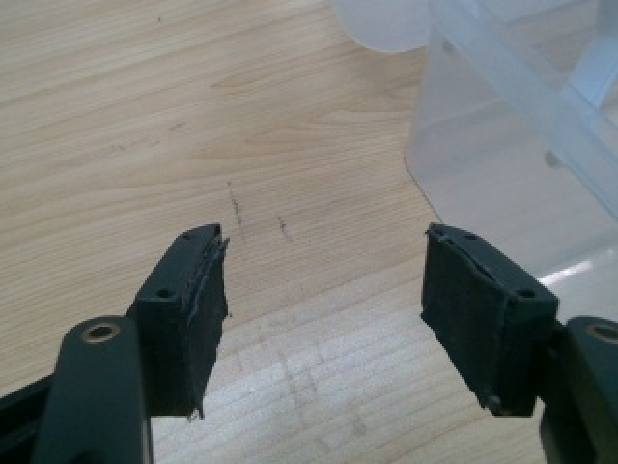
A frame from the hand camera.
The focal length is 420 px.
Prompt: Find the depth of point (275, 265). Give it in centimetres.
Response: 21.0 cm

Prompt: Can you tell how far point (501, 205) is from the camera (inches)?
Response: 6.8 in

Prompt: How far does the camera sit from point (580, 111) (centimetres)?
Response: 11.8 cm

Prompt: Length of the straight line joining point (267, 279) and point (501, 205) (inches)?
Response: 4.3 in

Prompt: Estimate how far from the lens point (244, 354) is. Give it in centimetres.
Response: 18.9 cm

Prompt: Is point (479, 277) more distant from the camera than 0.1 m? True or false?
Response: false

